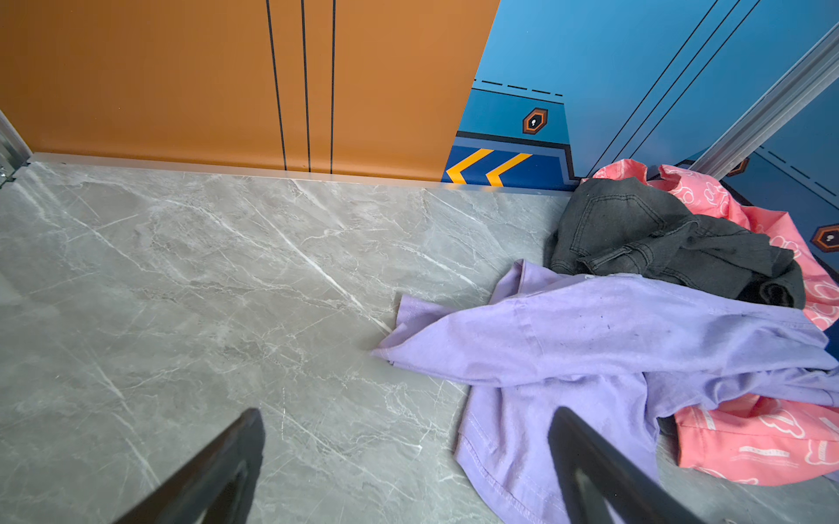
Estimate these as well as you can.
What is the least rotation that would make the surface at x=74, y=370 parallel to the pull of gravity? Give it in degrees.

About 90°.

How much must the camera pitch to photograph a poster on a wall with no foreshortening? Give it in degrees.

About 49°.

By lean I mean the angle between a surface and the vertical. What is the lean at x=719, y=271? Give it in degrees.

About 56°.

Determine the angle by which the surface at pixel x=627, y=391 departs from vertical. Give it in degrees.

About 41°.

